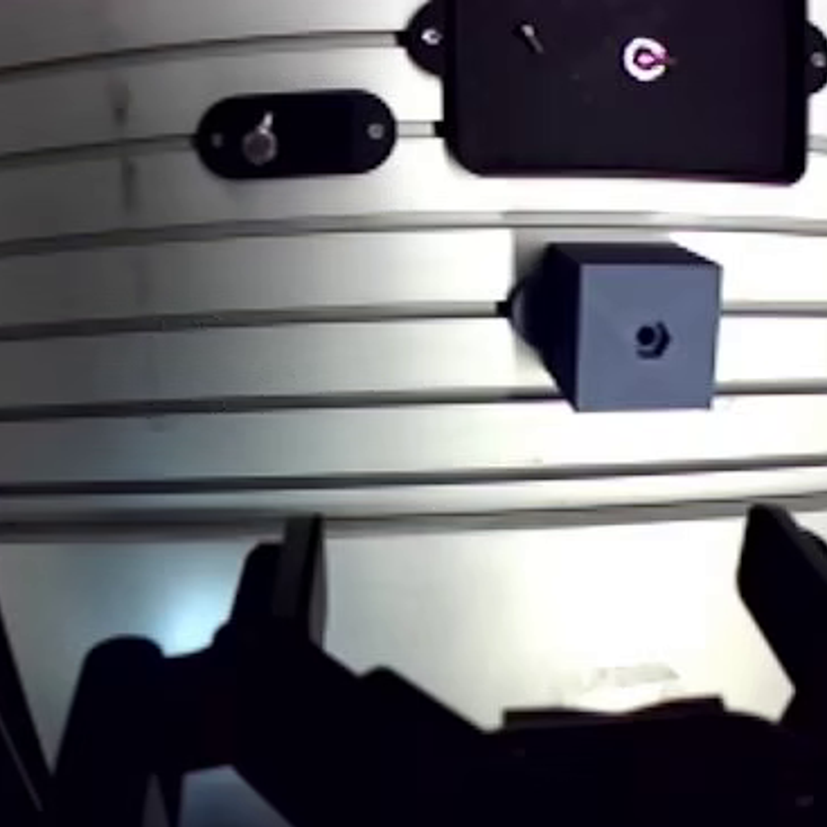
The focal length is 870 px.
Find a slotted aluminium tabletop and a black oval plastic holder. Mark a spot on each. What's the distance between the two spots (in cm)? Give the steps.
Slotted aluminium tabletop: at (226, 271), depth ≈ 46.1 cm
Black oval plastic holder: at (334, 138), depth ≈ 42.8 cm
Difference in the image plane ≈ 8.8 cm
Depth difference = 46.1 - 42.8 = 3.3 cm
Distance = sqrt(difference in the image plane^2 + depth difference^2) = sqrt(8.8^2 + 3.3^2) = 9.4 cm
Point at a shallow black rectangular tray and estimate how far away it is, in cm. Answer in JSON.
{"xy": [722, 127], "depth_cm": 43.2}
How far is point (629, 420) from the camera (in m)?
0.497
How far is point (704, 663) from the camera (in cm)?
55.1
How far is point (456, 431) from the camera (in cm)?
49.7
